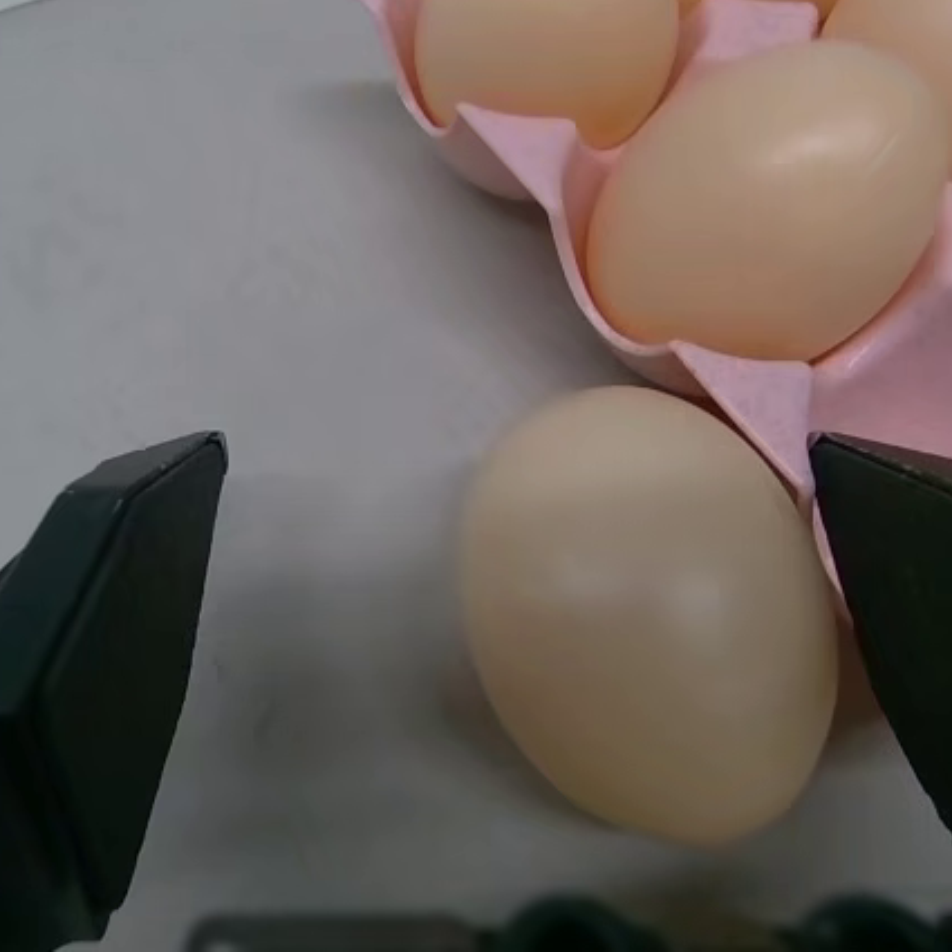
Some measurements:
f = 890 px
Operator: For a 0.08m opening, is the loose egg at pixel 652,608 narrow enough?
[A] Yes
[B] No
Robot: [A] Yes
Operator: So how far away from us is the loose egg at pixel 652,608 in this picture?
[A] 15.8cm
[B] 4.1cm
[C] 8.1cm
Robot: [C] 8.1cm
